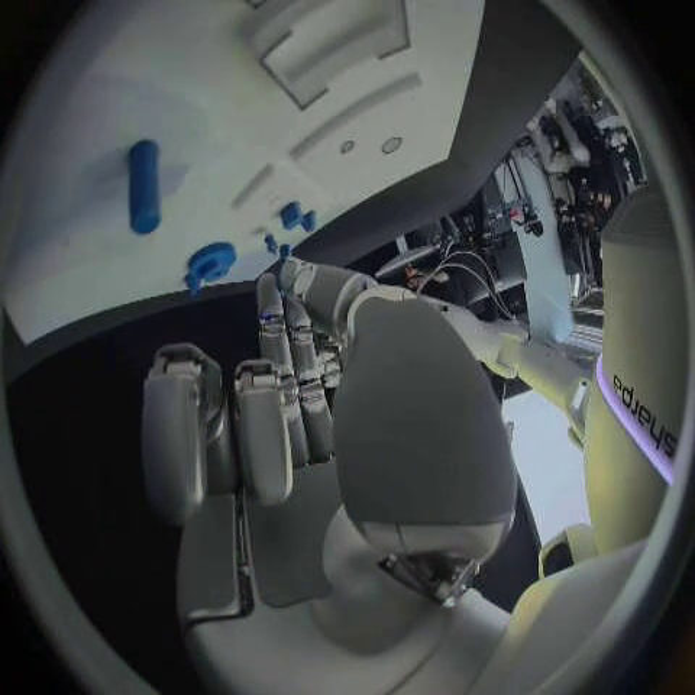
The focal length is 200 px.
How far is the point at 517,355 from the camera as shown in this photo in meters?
0.370

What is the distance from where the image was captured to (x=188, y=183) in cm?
9.3

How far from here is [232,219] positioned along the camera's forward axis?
163mm

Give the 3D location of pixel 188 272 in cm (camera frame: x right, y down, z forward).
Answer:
(-19.8, -7.6, 19.8)

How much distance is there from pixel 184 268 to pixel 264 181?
13.7 cm

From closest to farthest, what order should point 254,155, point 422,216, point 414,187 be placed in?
point 254,155, point 414,187, point 422,216

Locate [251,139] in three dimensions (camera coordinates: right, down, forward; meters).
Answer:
(-0.062, -0.112, 0.094)

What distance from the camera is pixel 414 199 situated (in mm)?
328

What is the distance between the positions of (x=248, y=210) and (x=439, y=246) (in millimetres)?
1585

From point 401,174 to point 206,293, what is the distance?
1.236 ft

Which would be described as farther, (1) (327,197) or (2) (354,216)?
(2) (354,216)

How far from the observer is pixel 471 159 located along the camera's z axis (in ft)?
0.729

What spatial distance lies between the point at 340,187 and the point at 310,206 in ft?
0.133

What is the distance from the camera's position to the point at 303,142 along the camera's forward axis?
119mm

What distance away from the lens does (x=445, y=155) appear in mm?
197

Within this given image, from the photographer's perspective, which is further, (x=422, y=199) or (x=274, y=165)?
(x=422, y=199)

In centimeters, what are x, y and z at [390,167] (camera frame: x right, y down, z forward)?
(5.6, -17.1, 19.2)

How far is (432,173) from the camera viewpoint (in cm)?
24.0

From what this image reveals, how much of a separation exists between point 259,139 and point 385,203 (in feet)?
0.863

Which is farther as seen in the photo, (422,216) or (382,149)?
(422,216)

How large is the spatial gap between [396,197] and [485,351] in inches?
13.49

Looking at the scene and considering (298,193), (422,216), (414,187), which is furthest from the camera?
(422,216)

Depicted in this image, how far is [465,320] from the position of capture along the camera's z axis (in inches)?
14.77
